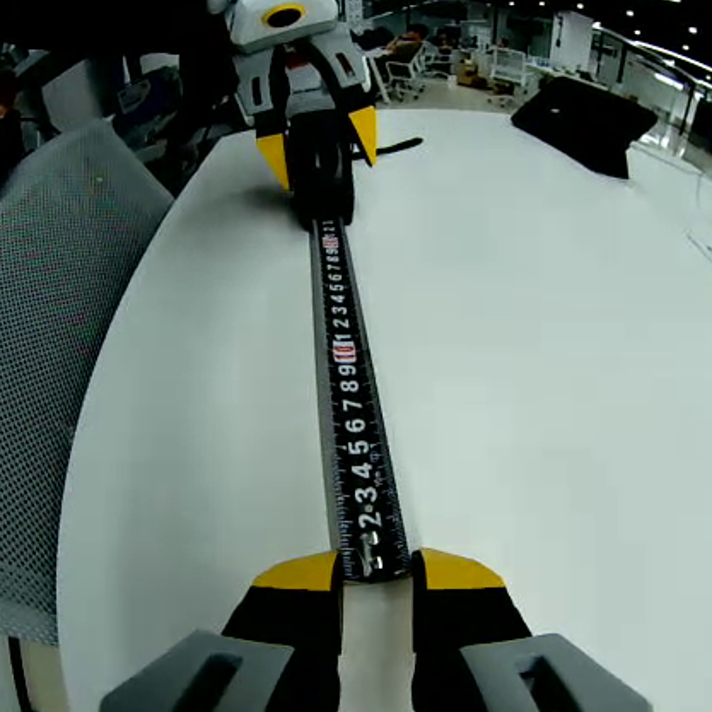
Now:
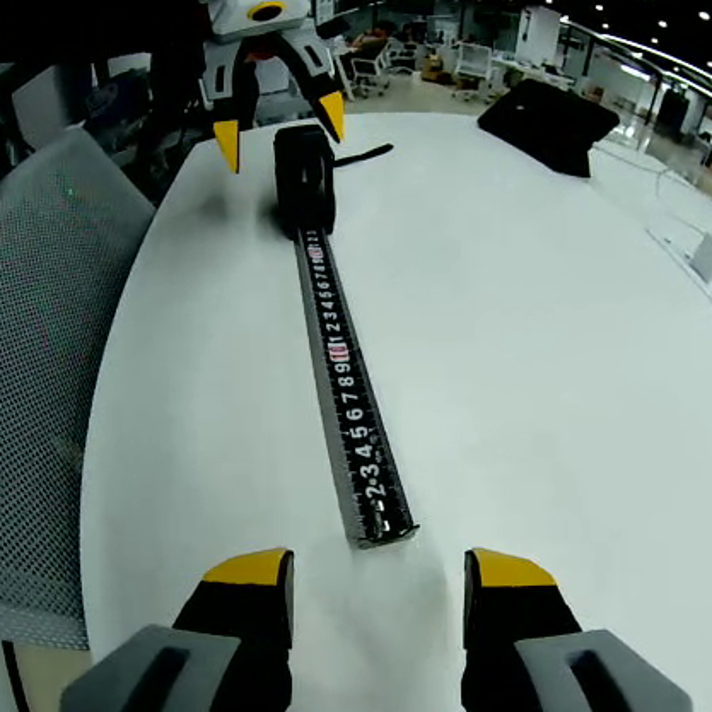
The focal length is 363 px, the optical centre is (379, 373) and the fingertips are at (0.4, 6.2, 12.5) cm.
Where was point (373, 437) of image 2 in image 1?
[373, 455]
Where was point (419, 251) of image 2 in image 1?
[445, 251]
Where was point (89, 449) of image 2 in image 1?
[78, 438]
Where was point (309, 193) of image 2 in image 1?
[325, 181]
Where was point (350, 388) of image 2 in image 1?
[354, 394]
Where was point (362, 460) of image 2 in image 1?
[359, 481]
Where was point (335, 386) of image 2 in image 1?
[336, 391]
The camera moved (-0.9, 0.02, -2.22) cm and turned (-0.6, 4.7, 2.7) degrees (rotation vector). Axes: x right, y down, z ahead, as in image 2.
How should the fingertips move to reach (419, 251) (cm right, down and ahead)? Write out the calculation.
Match in image 1: (445, 251)
Lens distortion: too large to triangulate
Depth ≈ 25.6 cm
Right of the camera ≈ 2.9 cm
Down from the camera ≈ -9.0 cm
Offset = (right, down, depth) - fingertips = (2.9, -9.0, 25.6) - (0.4, 6.2, 12.5) = (2.5, -15.2, 13.1) cm
Between the fingers? no
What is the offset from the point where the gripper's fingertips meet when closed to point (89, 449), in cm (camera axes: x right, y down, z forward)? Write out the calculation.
Match in image 1: (78, 438)
Lens distortion: too large to triangulate
Depth ≈ 16.1 cm
Right of the camera ≈ -17.3 cm
Down from the camera ≈ 4.5 cm
Offset = (right, down, depth) - fingertips = (-17.3, 4.5, 16.1) - (0.4, 6.2, 12.5) = (-17.7, -1.7, 3.6) cm
Between the fingers? no
